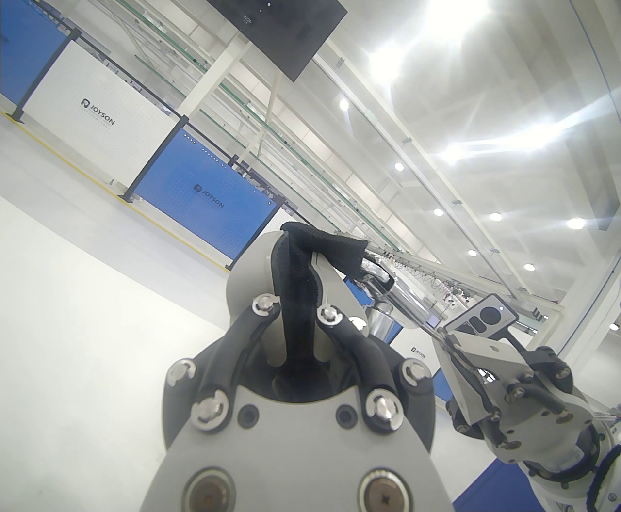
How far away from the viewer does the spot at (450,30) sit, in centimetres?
263.7 centimetres

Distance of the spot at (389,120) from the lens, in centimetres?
384.2 centimetres

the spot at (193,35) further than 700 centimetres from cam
No

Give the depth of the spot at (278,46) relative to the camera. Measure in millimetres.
2549 millimetres

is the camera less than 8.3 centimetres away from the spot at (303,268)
No

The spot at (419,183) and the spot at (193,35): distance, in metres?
5.003 metres

